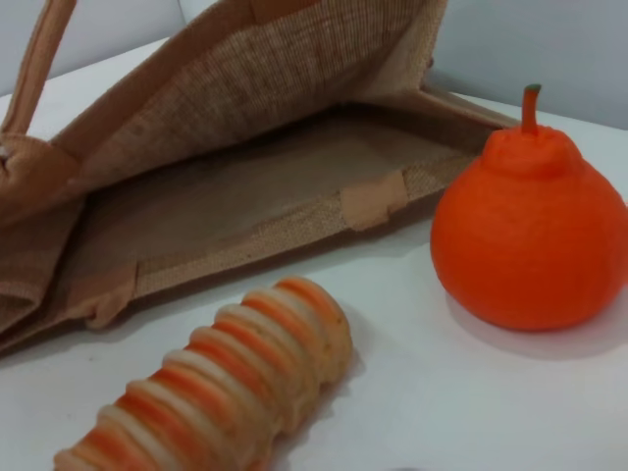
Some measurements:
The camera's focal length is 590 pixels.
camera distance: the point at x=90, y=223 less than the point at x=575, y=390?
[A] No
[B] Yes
[A] No
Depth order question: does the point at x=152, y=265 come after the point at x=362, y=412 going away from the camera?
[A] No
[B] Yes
[B] Yes
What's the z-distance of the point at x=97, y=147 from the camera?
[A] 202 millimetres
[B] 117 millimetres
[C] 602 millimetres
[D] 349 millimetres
[D] 349 millimetres
